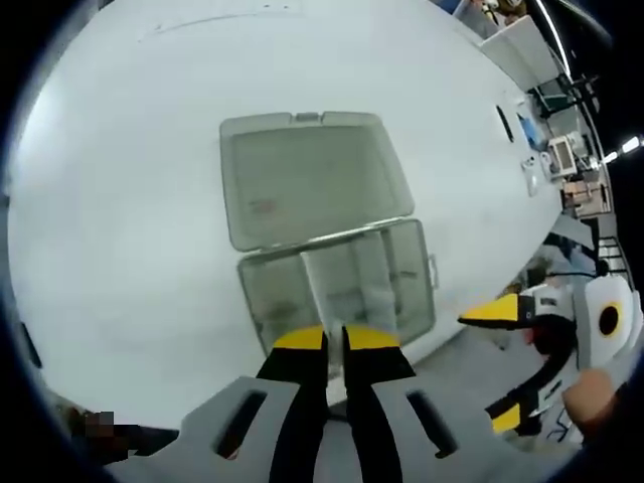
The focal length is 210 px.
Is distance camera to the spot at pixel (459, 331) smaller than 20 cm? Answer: nope
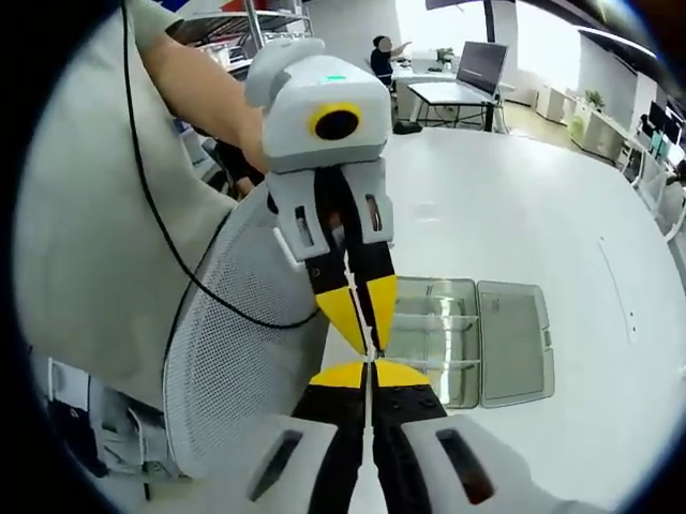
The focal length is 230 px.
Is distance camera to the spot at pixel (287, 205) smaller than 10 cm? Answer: nope
